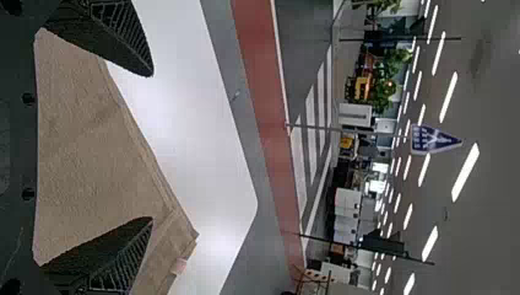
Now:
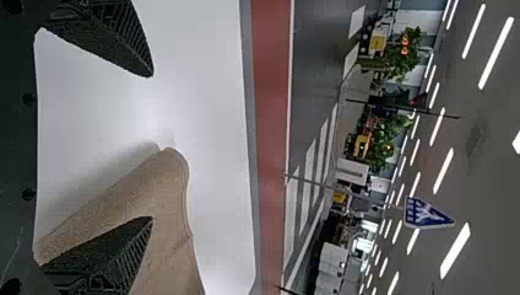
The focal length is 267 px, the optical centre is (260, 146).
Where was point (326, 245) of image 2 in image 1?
[339, 190]
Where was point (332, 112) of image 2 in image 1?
[327, 56]
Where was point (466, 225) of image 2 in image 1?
[475, 146]
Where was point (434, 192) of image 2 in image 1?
[440, 121]
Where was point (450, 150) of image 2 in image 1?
[454, 75]
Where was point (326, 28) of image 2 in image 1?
out of view
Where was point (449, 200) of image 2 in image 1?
[456, 126]
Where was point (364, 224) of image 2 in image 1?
[375, 166]
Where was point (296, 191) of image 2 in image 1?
[300, 142]
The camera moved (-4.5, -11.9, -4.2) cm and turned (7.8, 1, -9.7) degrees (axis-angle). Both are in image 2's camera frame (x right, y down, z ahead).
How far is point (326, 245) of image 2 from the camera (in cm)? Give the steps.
In image 1: (339, 190)
Lens distortion: small
Corrected for the turn = (339, 190) rotated by (-7.8, -1, 9.7) degrees = (325, 241)
Shift in y = 241 - 245 = -4 px, too small to triangulate
Depth by eye ≈ 789.2 cm
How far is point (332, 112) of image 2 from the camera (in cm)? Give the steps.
In image 1: (327, 56)
Lens distortion: small
Corrected for the turn = (327, 56) rotated by (-7.8, -1, 9.7) degrees = (331, 107)
Shift in y = 107 - 112 = -5 px, too small to triangulate
Depth by eye ≈ 577.5 cm
